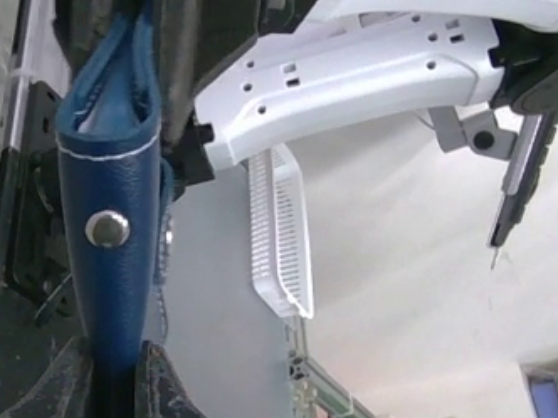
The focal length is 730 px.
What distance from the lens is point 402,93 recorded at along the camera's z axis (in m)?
0.489

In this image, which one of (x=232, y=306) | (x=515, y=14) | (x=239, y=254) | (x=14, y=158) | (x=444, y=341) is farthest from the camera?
(x=444, y=341)

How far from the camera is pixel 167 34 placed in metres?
0.147

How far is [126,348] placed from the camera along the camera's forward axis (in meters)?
0.124

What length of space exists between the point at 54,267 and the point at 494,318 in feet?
5.711

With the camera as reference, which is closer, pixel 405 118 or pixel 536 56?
pixel 536 56

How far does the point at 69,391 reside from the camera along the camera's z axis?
10.5 cm

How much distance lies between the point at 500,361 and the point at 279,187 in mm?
1607

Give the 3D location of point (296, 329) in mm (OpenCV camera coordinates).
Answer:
(21, 165, 993)

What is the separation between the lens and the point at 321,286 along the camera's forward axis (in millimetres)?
1755

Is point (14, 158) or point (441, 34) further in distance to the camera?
point (14, 158)

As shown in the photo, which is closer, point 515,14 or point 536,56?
point 515,14

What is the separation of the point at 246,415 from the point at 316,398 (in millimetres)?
211

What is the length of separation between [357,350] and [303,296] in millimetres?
1242

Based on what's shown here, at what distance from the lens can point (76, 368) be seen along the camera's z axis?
11.7 centimetres

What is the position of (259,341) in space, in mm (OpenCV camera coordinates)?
(-25, 158, 863)

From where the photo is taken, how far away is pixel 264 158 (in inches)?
40.61

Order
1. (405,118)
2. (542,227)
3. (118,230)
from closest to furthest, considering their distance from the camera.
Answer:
(118,230) < (405,118) < (542,227)

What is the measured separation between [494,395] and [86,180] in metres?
2.584

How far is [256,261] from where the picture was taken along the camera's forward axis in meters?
0.925

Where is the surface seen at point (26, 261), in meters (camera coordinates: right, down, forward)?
(-0.181, 0.037, 0.497)

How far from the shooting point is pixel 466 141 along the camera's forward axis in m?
0.928

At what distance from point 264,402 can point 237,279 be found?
147 mm
